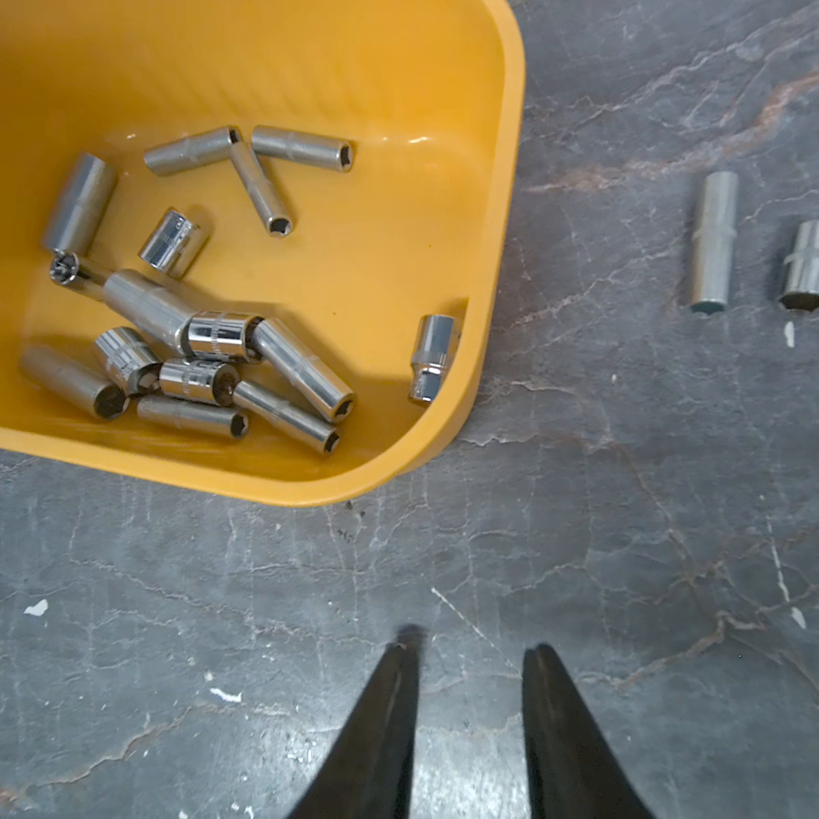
[request] If I poke the right side of the long slim socket near [306, 428], as seen in the image, does it move closer to the thin socket near [65, 377]? Format: JSON
[reply] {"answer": "yes"}
[request] If the photo is rotated 180 degrees, on which side of the long slim socket near [306, 428] does the thin socket near [65, 377] appear, right or left? Format: JSON
[reply] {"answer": "right"}
